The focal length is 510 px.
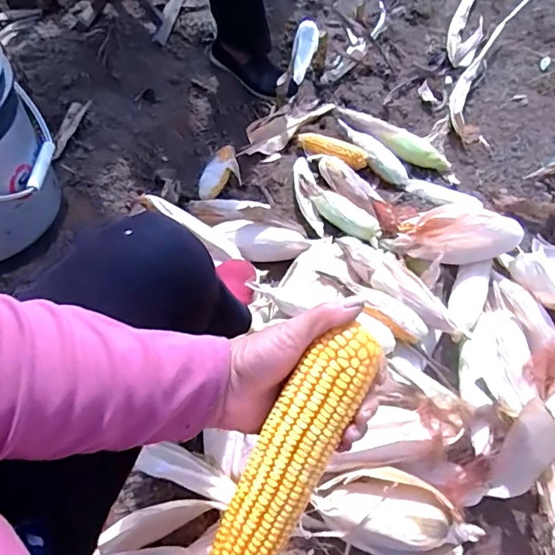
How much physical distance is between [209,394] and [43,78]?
115.8 cm

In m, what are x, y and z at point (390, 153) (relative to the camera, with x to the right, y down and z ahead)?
(0.250, -0.275, 1.106)

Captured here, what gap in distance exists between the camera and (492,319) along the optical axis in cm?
86.7

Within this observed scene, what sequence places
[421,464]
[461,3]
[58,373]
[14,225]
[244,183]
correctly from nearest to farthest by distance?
[58,373], [421,464], [14,225], [244,183], [461,3]

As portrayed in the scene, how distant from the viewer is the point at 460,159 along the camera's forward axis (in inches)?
44.81

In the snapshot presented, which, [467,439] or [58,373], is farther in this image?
[467,439]

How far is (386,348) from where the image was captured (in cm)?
78.0

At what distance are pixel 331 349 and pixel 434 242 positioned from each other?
56.8cm

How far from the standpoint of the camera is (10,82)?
2.547ft

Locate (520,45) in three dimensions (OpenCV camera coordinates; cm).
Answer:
(67.1, -64.0, 136.5)

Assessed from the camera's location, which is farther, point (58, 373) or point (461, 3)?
point (461, 3)

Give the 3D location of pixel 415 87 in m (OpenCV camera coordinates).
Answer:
(0.354, -0.487, 1.275)

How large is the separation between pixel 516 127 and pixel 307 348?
1068mm

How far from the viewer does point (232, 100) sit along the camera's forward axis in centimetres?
125.7

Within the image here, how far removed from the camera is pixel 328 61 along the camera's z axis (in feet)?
4.380

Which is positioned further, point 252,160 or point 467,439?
point 252,160

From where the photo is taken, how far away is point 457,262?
90.2 cm

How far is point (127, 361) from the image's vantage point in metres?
0.334

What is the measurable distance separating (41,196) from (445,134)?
87.8cm

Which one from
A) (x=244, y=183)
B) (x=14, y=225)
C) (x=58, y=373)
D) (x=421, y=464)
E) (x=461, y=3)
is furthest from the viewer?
(x=461, y=3)

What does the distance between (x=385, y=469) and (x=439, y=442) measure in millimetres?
85

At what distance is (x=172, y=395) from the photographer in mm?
336

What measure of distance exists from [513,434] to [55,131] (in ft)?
3.741
